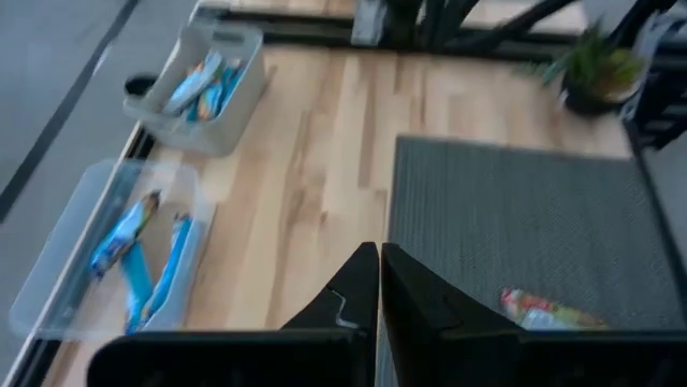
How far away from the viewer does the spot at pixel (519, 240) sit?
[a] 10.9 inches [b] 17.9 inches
b

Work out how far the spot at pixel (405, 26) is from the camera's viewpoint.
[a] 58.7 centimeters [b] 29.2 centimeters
a

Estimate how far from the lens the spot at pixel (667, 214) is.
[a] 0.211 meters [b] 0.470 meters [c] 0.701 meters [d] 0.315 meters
b

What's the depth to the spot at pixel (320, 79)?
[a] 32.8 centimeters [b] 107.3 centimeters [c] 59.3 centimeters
c

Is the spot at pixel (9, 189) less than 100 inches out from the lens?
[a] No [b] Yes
b

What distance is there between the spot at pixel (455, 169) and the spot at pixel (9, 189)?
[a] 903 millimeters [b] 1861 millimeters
b

